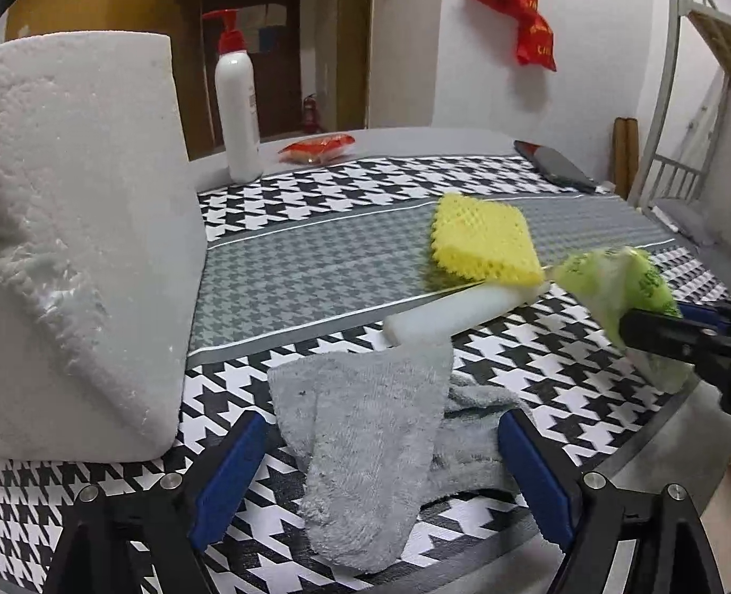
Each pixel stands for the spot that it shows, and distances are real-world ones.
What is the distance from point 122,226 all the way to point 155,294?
0.037 meters

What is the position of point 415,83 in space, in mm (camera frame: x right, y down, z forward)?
(212, -982, 1253)

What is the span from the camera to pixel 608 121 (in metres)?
1.396

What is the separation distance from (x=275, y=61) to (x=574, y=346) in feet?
12.731

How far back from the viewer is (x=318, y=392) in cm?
11.6

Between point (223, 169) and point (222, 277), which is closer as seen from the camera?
point (222, 277)

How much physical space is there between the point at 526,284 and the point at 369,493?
5.41 inches

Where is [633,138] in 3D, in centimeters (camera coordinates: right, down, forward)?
(172.2, -109.8, 141.5)

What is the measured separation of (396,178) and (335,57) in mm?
2635

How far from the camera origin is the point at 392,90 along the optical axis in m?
1.485

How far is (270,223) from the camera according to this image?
253 mm

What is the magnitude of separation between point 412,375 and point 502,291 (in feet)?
0.271

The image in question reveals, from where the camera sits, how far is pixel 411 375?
0.119 metres

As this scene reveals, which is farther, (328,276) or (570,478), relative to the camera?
(328,276)

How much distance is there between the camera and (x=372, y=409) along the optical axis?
10.8 cm

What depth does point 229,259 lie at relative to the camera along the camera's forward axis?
0.217 m

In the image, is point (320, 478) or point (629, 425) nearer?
point (320, 478)

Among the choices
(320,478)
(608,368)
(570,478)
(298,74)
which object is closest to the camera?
(570,478)

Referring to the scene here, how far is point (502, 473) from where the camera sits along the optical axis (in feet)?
0.332

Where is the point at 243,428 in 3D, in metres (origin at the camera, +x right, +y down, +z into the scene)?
(-0.041, 0.043, 0.097)

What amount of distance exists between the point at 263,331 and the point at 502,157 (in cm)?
40.5

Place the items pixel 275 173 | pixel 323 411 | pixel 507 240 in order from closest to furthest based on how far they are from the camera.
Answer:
pixel 323 411 → pixel 507 240 → pixel 275 173

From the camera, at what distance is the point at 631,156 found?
1.476m
